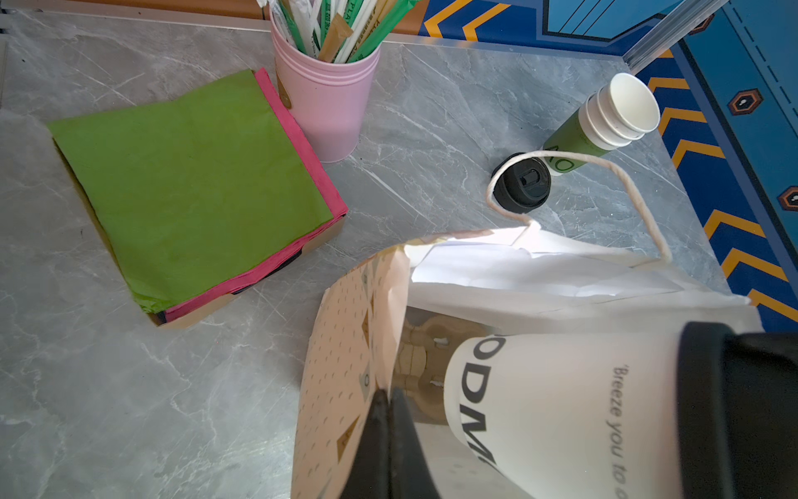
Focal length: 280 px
If you faced the camera, which of your ears, left or right, would be nearer to the loose black lid at pixel (523, 183)? Answer: Left.
Would the takeout coffee at pixel (561, 401) take up less of the picture if it were relocated to the loose black lid at pixel (523, 183)'s position? Answer: Yes.
In a camera frame with z pointing forward, is the z-offset from the takeout coffee at pixel (561, 401) to the loose black lid at pixel (523, 183) positive or negative? Answer: Positive.
Is the loose black lid at pixel (523, 183)'s pixel x-coordinate less than half the image width? Answer: No.
